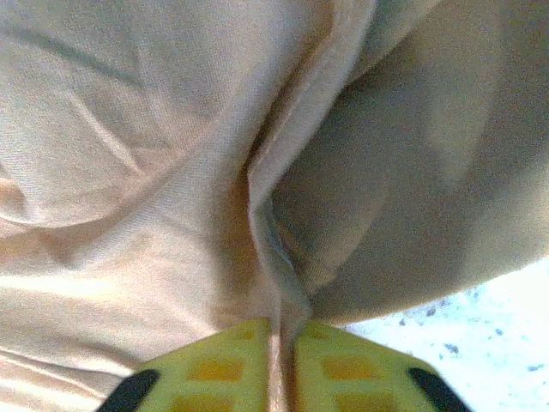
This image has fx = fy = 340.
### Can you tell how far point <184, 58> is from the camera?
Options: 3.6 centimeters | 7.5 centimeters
7.5 centimeters

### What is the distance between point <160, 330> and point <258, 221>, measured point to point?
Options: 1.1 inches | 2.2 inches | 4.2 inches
2.2 inches

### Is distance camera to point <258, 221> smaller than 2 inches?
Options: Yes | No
No

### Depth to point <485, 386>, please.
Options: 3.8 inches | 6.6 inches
3.8 inches

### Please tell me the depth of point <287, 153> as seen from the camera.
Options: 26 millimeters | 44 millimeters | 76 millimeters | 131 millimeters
76 millimeters

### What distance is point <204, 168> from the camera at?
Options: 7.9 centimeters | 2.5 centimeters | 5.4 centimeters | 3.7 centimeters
7.9 centimeters

